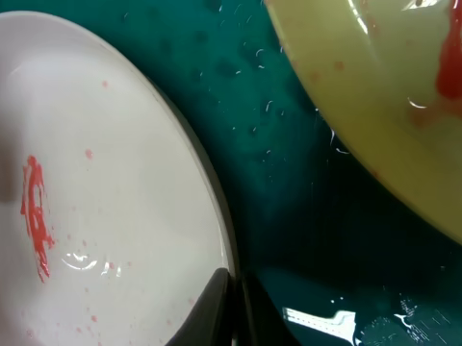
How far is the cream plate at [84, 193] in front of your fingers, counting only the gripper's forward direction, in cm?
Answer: 5.1 cm.
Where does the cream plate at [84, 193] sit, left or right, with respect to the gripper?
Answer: Left.
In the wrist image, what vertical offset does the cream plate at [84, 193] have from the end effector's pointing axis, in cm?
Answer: 0.4 cm up.
